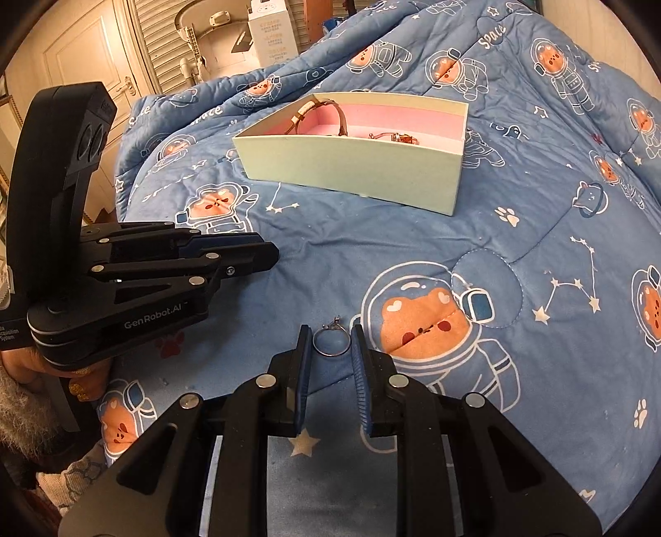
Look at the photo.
### What's nearer the camera in this picture, the surface at (328, 282) or the surface at (484, 148)? Tell me briefly.
the surface at (328, 282)

### Determine whether the surface at (210, 173) is positioned at a distance of less than 0.37 m from the camera.
yes

### Check if the surface at (385, 219) is closer to camera than the surface at (397, 286).
no

